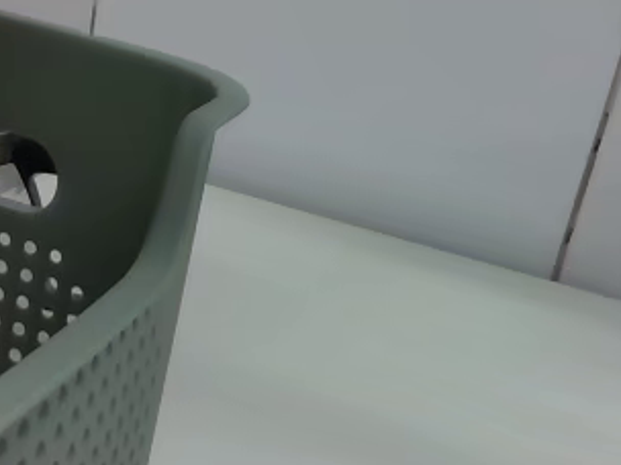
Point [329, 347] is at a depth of 27.3 inches.
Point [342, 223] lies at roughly 36.1 inches from the camera.
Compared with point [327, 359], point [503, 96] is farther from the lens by 7.9 inches.
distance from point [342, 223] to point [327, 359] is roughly 10.0 inches
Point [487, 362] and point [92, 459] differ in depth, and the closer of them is point [92, 459].
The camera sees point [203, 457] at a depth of 21.5 inches.
